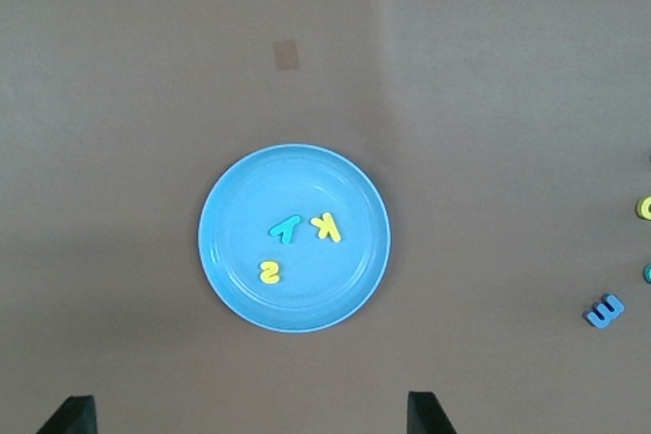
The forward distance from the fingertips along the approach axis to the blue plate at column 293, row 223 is 16 in.
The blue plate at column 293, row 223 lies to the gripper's right.
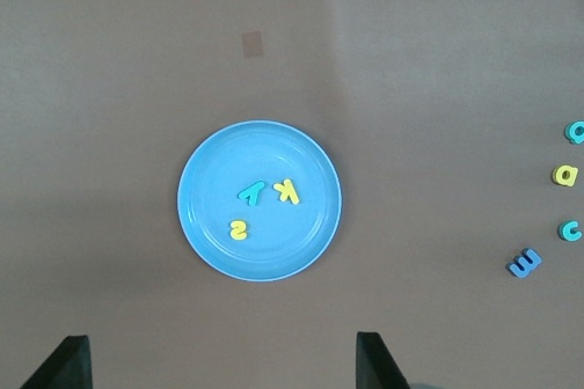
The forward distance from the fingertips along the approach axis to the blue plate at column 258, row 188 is 16 in.
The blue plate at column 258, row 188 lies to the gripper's right.
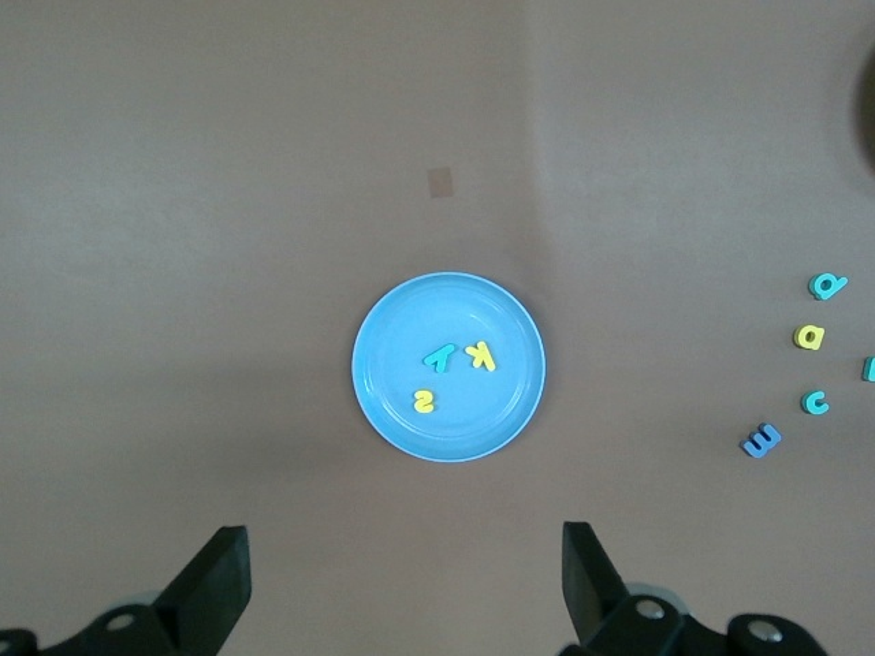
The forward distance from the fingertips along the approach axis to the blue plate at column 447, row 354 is 16 in.
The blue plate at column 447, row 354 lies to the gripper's right.
